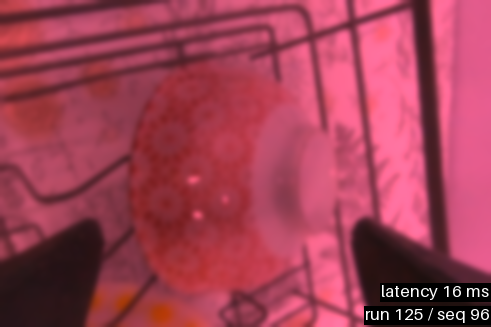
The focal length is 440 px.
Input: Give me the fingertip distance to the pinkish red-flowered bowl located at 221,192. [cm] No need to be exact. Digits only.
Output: 2
